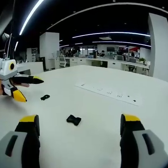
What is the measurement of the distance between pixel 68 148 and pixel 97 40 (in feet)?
19.640

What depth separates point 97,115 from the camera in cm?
17.5

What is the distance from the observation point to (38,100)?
0.740ft

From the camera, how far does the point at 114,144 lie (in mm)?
98

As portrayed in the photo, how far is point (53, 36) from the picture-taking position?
3.987 metres

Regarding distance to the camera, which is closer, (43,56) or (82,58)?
(82,58)

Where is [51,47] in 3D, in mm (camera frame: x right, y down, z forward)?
(-1949, -2230, 4107)

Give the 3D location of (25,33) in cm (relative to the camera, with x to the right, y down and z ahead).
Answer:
(-357.2, -314.8, 298.3)

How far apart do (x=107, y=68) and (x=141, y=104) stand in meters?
0.632

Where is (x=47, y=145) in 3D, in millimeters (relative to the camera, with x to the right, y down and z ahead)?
(-62, 109, 92)

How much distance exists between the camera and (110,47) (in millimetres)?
4804

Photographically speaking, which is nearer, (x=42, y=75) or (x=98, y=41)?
(x=42, y=75)

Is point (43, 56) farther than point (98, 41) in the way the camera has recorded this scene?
No

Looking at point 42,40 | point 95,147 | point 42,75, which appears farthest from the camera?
point 42,40

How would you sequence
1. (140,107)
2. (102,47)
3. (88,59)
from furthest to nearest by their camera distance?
(102,47) > (88,59) > (140,107)

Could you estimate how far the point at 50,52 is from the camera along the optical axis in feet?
13.511

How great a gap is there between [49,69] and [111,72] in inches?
172.91

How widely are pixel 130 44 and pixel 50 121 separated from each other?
6.433 metres

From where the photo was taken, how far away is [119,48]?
13.364 ft

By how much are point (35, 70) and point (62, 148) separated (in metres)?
2.139

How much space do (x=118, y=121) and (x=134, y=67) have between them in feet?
13.797

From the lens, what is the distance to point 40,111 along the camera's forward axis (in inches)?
6.99

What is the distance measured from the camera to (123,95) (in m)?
0.263
